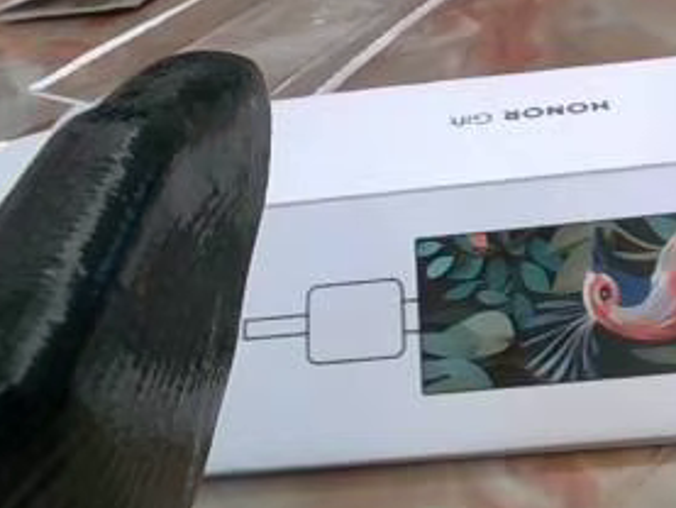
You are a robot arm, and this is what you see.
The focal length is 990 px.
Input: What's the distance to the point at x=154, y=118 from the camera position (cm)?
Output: That's 8 cm.
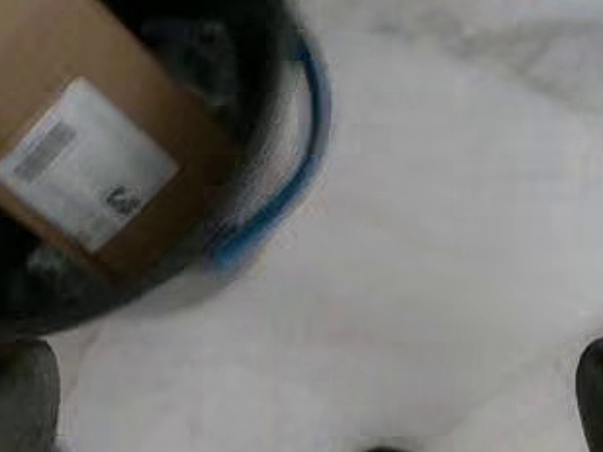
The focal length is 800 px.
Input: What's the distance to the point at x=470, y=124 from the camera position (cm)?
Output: That's 64 cm.
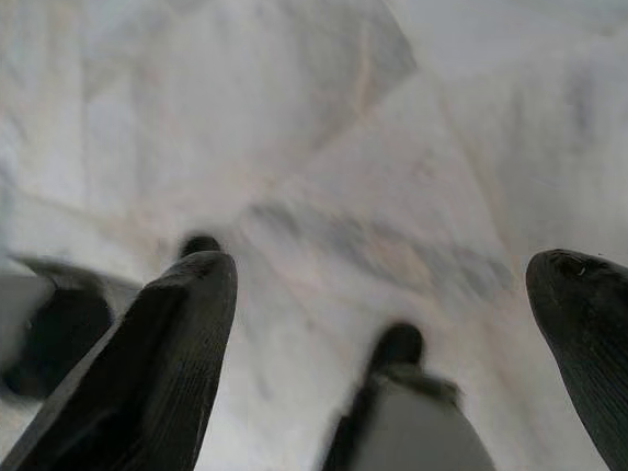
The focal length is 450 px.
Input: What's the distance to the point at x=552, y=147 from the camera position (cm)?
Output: That's 62 cm.
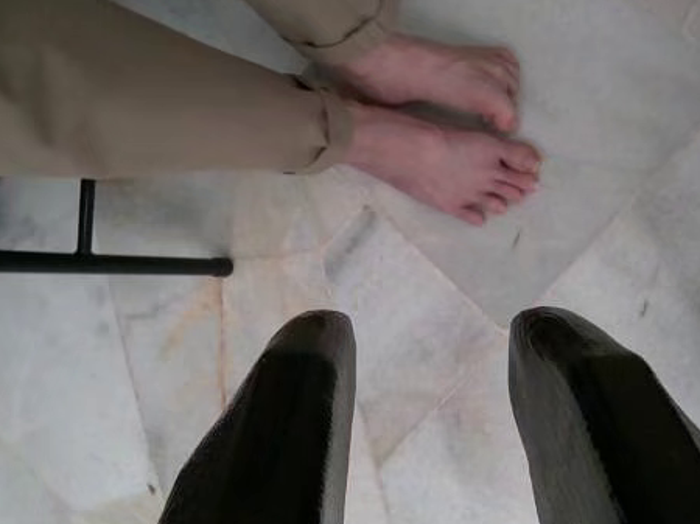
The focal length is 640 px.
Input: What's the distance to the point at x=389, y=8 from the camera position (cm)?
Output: That's 53 cm.
